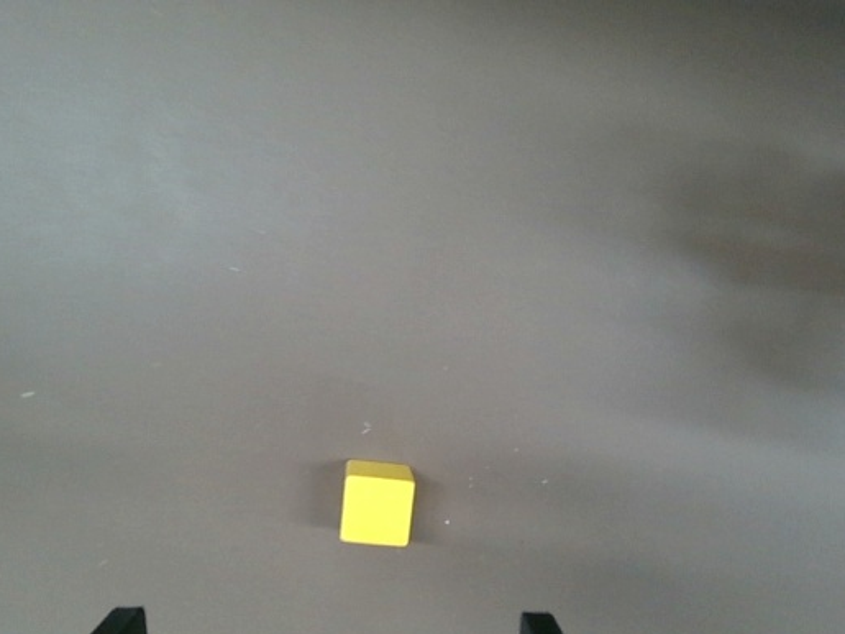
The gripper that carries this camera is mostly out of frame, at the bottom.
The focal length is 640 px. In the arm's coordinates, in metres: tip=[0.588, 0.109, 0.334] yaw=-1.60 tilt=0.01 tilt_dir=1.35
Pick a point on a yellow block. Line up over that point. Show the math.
Yellow block: at (379, 488)
Going straight down, the gripper lands at: (369, 425)
Offset right in the picture: about 0.008 m
Offset up in the picture: about -0.038 m
Picture right, in the arm's axes = (cos(yaw), sin(yaw)) = (cos(-1.60), sin(-1.60)) = (-0.029, -1.000)
Picture up, in the arm's axes = (-sin(yaw), cos(yaw)) = (1.000, -0.029)
Move = offset right * picture right + offset up * picture up = 0.008 * (-0.029, -1.000) + (-0.038) * (1.000, -0.029) = (-0.038, -0.007) m
Goal = tip + move = (0.588, 0.109) + (-0.038, -0.007) = (0.550, 0.102) m
Length of the move = sqrt((-0.038)^2 + (-0.007)^2) = 0.039 m
Lined up before the move (within 0.02 m)? 0.039 >= 0.02, so no
